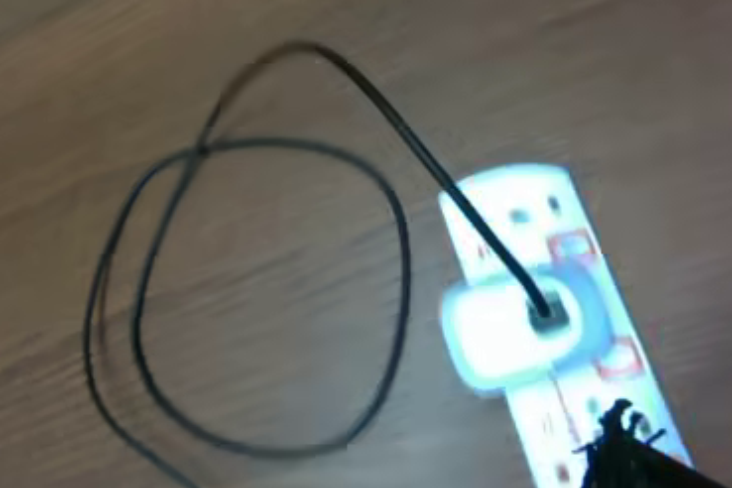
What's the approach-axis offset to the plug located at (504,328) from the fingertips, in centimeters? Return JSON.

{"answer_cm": 16.6}

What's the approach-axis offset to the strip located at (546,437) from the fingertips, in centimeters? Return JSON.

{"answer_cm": 15.6}

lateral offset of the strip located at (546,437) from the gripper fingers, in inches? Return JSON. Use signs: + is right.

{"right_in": 4.8}

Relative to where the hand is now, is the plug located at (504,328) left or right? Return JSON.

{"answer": "right"}

